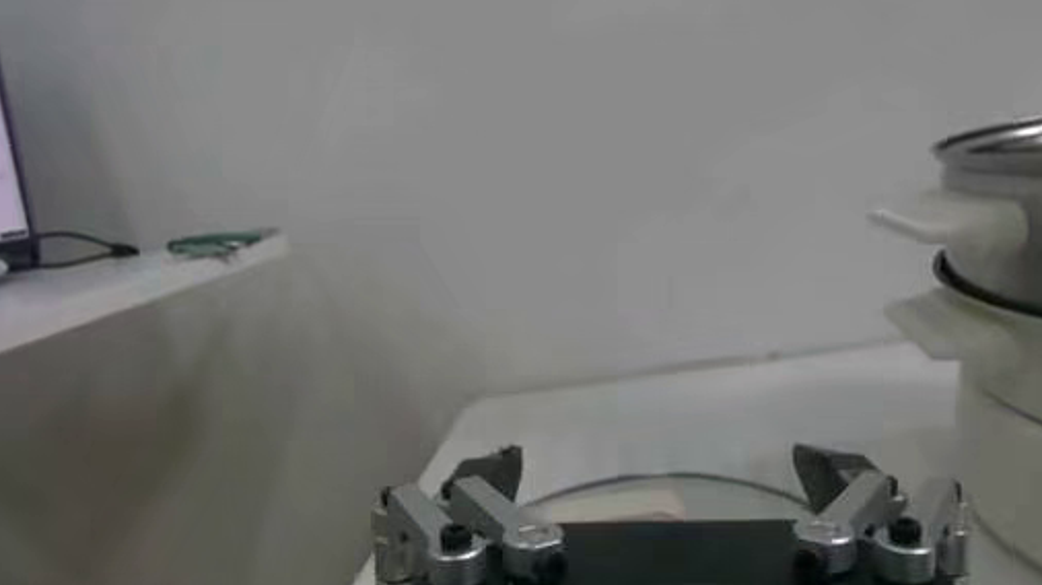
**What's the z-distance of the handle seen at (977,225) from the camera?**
Looking through the camera, the handle seen at (977,225) is about 12.1 inches away.

